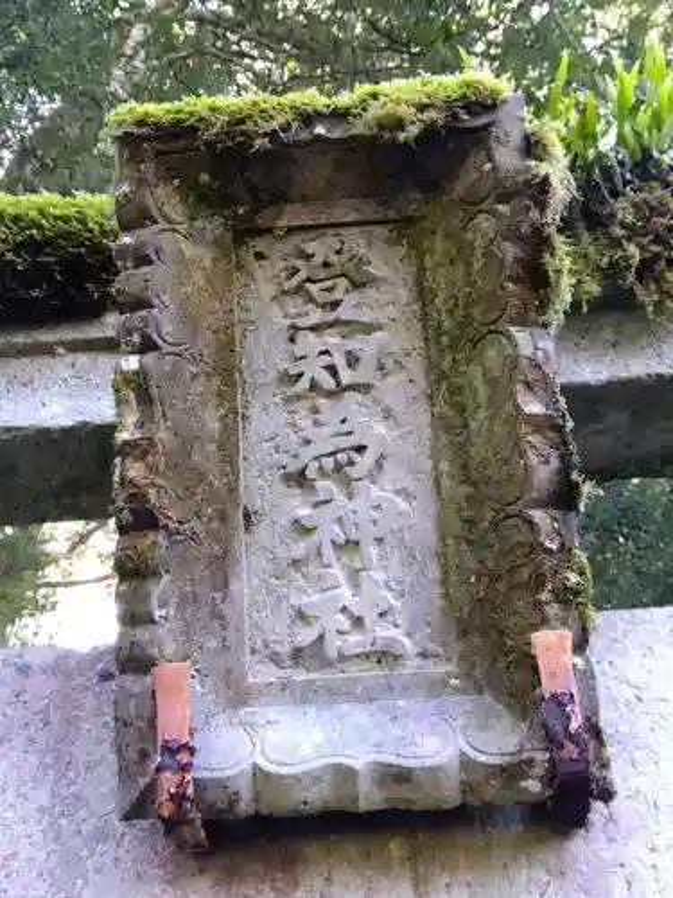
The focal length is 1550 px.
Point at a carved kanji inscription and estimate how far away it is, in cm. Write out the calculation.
Position in the image: (341, 458)
Endpoints: (331, 236), (352, 660)
Size in pixels = sqrt((352 - 331)**2 + (660 - 236)**2) = 425 px
Real size ~ 43.0 cm
Depth = focal length * real size / size in pixels = 1550 * 43.0 / 425 = 156.8 cm
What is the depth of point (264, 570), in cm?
154.4
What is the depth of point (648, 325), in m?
1.70
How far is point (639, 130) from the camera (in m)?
1.71
